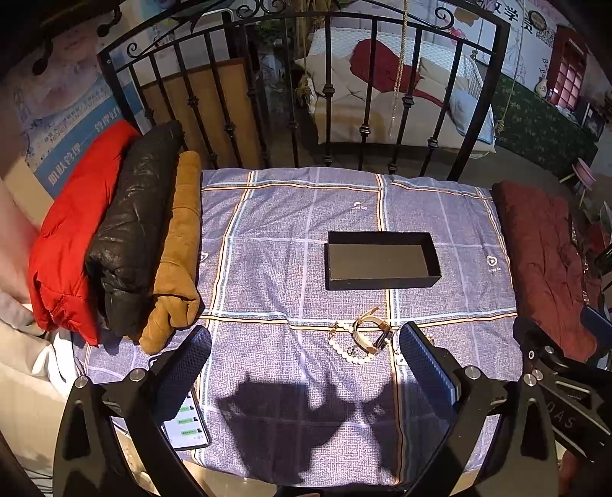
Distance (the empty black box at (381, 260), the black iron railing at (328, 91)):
19.1 in
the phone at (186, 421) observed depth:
10.1 in
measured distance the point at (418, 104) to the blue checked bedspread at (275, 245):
49.8 in
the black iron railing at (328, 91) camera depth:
20.9 in
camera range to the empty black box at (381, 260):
16.7 in
